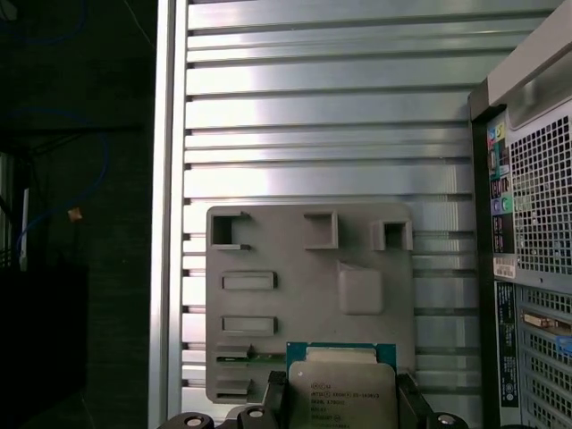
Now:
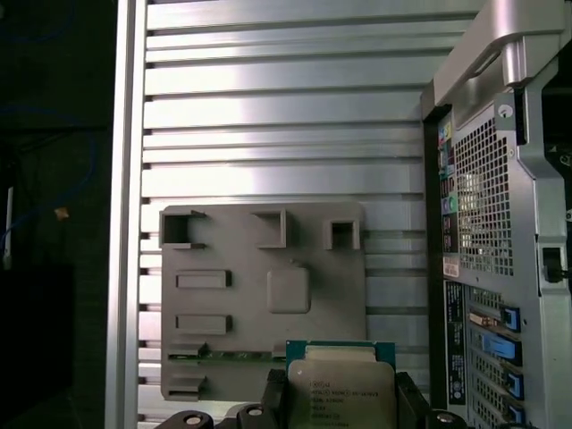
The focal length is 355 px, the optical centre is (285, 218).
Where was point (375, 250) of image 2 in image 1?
[421, 251]
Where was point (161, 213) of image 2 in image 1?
[209, 213]
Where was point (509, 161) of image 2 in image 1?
out of view
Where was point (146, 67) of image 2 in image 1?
[187, 67]
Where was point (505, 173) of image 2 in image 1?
out of view
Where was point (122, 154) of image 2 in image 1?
[164, 154]
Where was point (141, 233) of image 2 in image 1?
[183, 234]
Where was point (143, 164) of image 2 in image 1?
[185, 164]
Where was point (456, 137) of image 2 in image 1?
[511, 137]
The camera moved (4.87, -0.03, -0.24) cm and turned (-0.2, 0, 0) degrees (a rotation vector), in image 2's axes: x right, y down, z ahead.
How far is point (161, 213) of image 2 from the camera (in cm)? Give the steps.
Same point in image 1: (209, 213)
Lens distortion: small
With the camera's turn undone = (209, 213) rotated by (0.2, 0, 0) degrees = (209, 212)
Shift in x = 209 - 161 = 48 px
Pixels from centre = 209 - 285 = -76 px
Depth = (focal length * move right - pixels from centre * move ahead) / shift = (355 * 4.87 - (-76) * (-0.24)) / 48 = (1728.85 - 18.24) / 48 = 1710.61 / 48 = 35.6 cm
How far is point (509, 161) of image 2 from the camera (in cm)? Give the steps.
Same point in image 1: out of view, so can't triangulate
Depth by eye ~ 22.5 cm
